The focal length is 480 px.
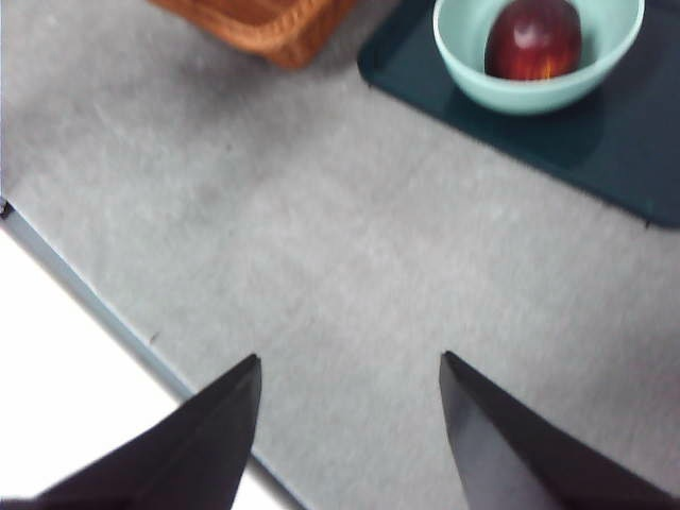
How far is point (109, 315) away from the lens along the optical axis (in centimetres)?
35.9

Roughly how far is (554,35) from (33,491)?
443mm

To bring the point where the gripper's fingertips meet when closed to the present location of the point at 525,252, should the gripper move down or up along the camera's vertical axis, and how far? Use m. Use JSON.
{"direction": "up", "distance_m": 0.030}

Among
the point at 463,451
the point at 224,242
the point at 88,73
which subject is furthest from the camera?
the point at 88,73

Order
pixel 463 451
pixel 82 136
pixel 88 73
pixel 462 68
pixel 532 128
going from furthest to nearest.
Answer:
1. pixel 88 73
2. pixel 82 136
3. pixel 532 128
4. pixel 462 68
5. pixel 463 451

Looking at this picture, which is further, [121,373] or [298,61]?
[298,61]

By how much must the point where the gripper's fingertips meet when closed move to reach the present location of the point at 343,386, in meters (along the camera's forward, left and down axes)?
(0.173, 0.004, 0.052)

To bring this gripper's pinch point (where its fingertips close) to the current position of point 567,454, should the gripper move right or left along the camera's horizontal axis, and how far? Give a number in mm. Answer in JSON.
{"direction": "right", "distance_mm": 33}

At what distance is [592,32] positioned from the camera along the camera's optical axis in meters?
0.32

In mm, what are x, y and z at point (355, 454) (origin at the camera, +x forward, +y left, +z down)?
(281, -4, 117)

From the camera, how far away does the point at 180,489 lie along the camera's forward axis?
0.254ft

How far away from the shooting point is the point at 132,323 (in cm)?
34.9

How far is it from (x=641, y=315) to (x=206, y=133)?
33.7cm

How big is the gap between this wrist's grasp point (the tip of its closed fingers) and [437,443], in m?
0.17

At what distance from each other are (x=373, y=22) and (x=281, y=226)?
192 mm

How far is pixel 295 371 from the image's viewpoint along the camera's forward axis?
1.007 ft

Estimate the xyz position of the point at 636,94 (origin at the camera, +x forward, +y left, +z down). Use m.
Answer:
(0.316, -0.190, -0.105)

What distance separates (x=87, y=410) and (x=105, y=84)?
295mm

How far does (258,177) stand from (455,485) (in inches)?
9.77

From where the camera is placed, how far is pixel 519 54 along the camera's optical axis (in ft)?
0.96

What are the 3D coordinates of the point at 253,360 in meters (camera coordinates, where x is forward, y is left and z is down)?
(0.117, 0.023, 0.026)

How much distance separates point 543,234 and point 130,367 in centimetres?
29.2

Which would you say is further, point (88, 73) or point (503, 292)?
point (88, 73)

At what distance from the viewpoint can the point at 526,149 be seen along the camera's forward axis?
320mm

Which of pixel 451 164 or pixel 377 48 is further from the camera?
pixel 377 48

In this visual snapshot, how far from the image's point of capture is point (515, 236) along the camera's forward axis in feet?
1.00

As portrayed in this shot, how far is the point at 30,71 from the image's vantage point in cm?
48.4
